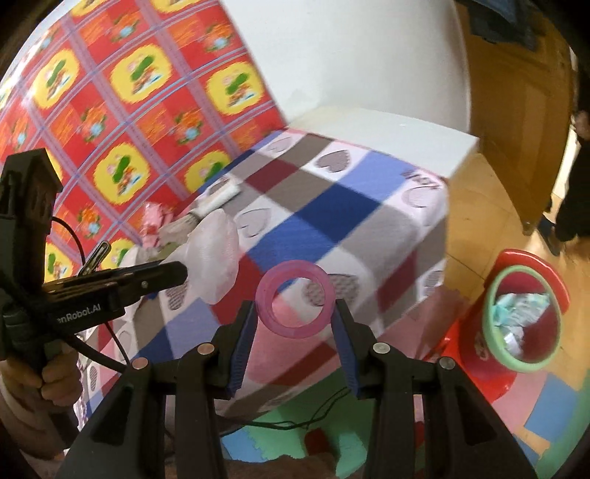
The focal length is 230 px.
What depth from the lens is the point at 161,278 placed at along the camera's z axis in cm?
14.2

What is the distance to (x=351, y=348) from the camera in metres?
0.08

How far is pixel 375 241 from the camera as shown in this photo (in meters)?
0.21

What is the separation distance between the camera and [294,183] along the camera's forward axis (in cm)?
31.6

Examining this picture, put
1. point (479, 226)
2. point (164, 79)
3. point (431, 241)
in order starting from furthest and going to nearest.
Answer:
point (479, 226), point (164, 79), point (431, 241)

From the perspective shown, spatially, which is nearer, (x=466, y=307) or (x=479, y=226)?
(x=466, y=307)

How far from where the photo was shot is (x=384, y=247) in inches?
8.03

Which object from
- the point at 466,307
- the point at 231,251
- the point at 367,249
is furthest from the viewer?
the point at 466,307

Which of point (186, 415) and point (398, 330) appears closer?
point (186, 415)

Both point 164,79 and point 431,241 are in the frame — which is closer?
point 431,241

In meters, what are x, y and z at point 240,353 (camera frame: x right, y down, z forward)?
(-0.022, 0.042, 0.081)

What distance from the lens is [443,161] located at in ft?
0.78

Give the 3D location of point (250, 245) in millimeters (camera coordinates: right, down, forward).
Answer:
(-54, -2, 271)

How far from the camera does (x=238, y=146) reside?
18.04 inches

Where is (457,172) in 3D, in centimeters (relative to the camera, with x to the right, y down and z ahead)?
(20.9, -9.7, 22.9)

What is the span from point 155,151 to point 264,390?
1.470ft

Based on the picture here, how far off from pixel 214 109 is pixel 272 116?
140 mm

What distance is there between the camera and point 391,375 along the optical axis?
2.38 inches

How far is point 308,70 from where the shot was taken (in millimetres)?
436

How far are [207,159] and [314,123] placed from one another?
241mm

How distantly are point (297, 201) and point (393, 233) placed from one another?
0.432 feet

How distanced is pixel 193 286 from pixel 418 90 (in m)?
1.03

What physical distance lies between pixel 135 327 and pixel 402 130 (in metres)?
0.53
